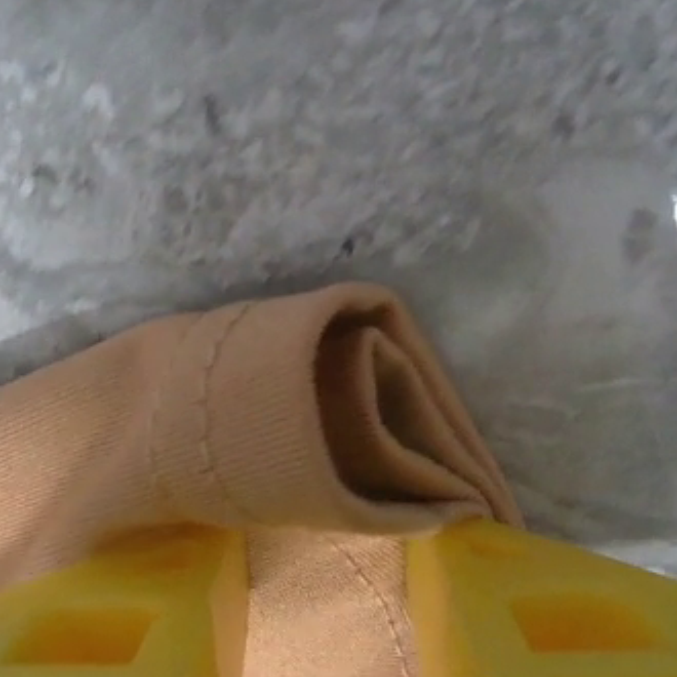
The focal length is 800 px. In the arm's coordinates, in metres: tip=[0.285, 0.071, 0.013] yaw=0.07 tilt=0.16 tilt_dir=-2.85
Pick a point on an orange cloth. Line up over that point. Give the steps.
Orange cloth: pixel (300, 419)
Spot straight below the gripper: (331, 548)
Error right in the picture ≈ -0.001 m
Error up in the picture ≈ 0.027 m
Picture right, in the arm's axes = (cos(yaw), sin(yaw)) = (cos(0.07), sin(0.07)) = (0.998, 0.070)
Picture up, in the arm's axes = (-sin(yaw), cos(yaw)) = (-0.070, 0.998)
Move = error right × picture right + error up × picture up = -0.001 × (0.998, 0.070) + 0.027 × (-0.070, 0.998) = (-0.003, 0.027) m
Goal = tip + move = (0.285, 0.071) + (-0.003, 0.027) = (0.282, 0.098) m
Length of the move = √((-0.003)² + 0.027²) = 0.027 m
Lined up before moving (within 0.02 m)? 0.027 ≥ 0.02, so no
